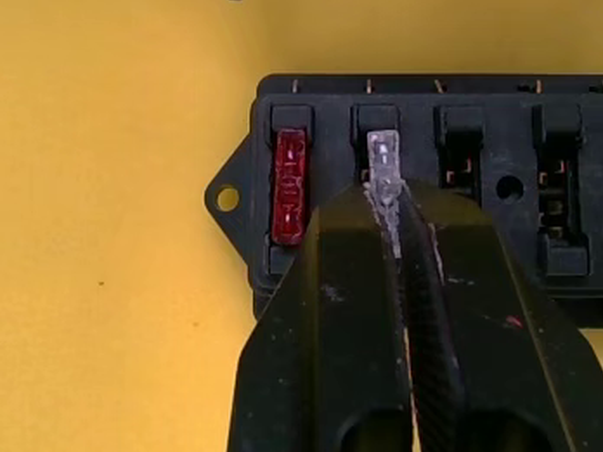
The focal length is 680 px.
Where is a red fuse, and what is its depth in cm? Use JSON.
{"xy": [288, 187], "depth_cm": 12.5}
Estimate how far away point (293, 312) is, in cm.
6.9
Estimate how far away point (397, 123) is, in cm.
12.8
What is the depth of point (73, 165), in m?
0.152
